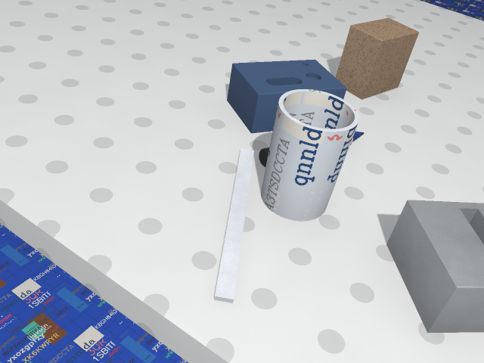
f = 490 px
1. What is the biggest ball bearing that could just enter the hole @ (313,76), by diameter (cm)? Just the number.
1.5
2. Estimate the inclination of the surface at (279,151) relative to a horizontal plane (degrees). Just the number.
89
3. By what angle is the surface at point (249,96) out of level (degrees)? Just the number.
90
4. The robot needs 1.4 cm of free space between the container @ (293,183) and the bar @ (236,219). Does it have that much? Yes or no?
no
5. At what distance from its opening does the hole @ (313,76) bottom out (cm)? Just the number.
0.4
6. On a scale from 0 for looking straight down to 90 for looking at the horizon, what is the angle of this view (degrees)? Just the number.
52
